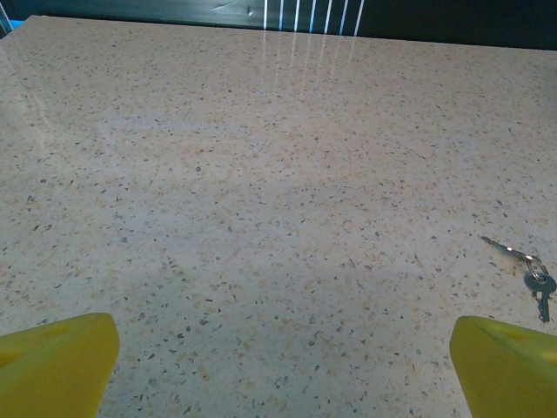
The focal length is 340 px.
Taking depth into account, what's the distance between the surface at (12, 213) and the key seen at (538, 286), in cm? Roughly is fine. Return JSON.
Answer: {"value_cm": 31}
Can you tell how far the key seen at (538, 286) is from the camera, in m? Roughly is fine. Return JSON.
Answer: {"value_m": 0.19}
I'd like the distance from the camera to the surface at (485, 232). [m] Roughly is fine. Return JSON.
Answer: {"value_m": 0.22}
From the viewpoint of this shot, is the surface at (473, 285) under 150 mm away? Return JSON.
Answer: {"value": false}
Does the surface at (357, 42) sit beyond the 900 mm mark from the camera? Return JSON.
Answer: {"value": false}
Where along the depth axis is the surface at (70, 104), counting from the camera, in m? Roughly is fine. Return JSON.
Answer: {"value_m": 0.28}
